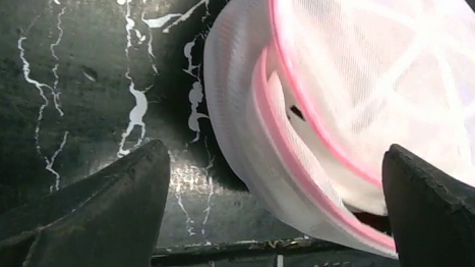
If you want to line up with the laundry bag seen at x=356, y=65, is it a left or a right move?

right

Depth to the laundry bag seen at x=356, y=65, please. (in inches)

7.6

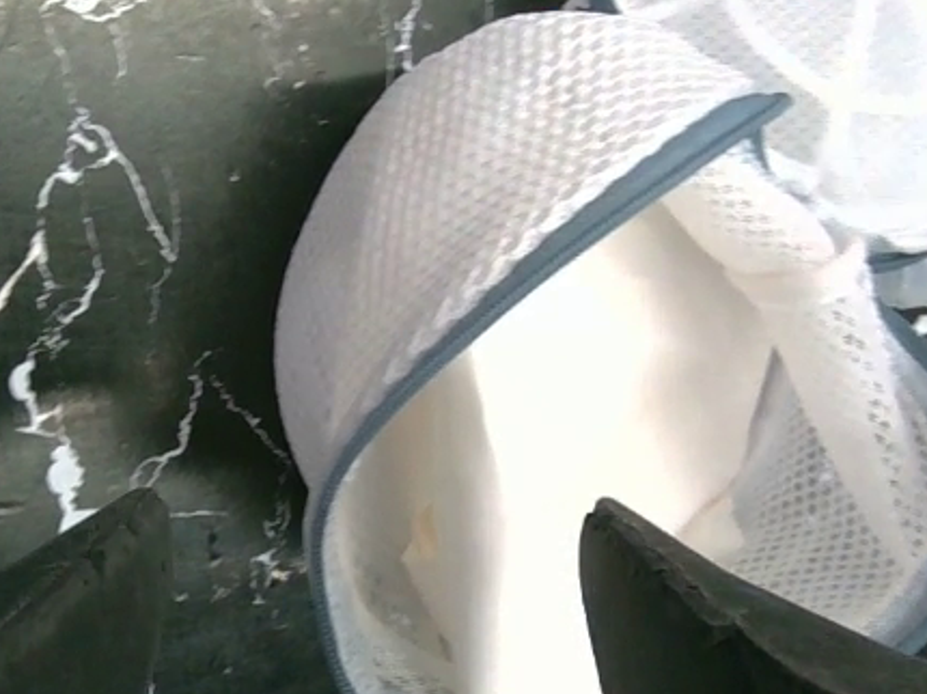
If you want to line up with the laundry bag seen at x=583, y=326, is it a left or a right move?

right

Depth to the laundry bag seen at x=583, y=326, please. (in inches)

8.2

